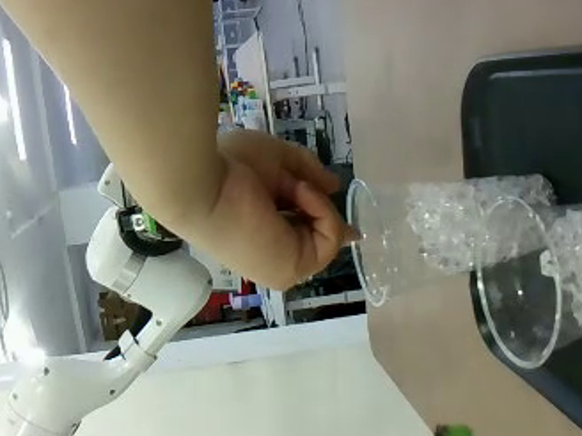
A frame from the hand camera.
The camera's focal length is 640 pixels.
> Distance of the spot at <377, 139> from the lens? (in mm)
886 millimetres
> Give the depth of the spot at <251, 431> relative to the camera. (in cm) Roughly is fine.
197 centimetres
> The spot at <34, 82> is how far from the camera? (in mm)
5332 millimetres
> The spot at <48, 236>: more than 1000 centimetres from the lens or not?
no
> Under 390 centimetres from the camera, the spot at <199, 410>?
yes
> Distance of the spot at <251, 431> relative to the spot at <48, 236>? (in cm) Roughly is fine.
396 centimetres
